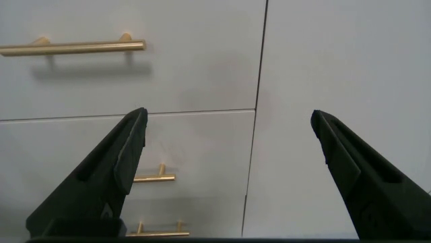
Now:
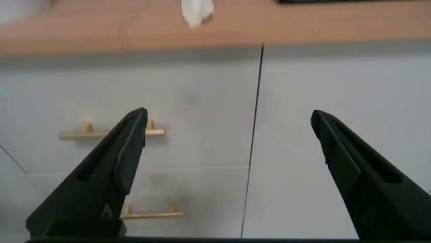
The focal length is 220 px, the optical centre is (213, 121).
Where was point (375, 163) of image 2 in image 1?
on the gripper
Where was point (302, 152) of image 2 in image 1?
[318, 101]
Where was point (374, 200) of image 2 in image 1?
on the gripper
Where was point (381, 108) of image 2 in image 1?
[426, 30]
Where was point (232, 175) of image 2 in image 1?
[230, 134]
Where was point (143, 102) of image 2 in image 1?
[107, 6]
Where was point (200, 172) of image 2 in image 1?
[190, 128]
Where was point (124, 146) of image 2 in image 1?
on the gripper
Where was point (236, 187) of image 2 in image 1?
[235, 153]
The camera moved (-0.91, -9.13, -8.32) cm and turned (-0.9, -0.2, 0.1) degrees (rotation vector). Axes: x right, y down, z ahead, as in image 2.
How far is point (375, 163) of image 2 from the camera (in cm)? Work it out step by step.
Same point in image 1: it moves with the camera, so can't triangulate
Depth by eye ≈ 8.4 cm
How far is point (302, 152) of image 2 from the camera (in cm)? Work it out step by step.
Same point in image 1: (318, 101)
Lens distortion: small
Without the rotation = (318, 101) rotated by (0.9, 0.2, -0.1) degrees = (319, 97)
Shift in y = 97 - 152 = -55 px
Pixels from centre = 97 - 121 = -24 px
Depth = (focal length × move down - pixels from centre × move ahead) / shift = (220 × (-9.13) - (-24) × (-8.32)) / (-55) = (-2008.6 - 199.68) / (-55) = -2208.28 / (-55) = 40.2 cm
